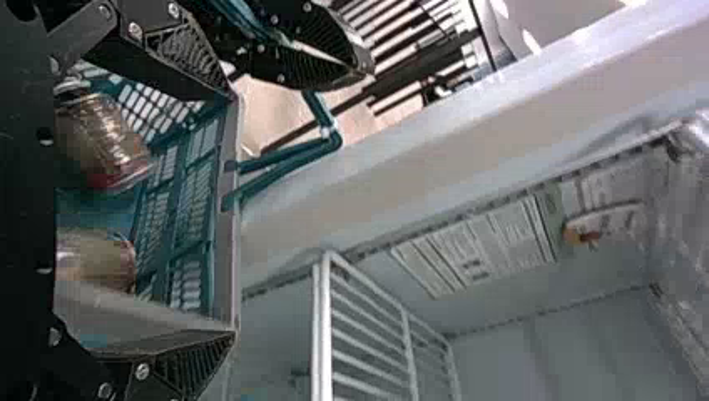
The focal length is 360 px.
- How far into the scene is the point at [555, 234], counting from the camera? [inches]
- Approximately 14.0 in
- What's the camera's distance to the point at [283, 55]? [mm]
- Approximately 215 mm
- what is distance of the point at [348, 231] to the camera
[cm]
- Approximately 33.0 cm
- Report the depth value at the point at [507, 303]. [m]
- Approximately 0.468 m
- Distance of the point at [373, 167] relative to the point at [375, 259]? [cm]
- Approximately 12.0 cm
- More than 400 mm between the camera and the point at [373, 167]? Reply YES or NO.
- NO
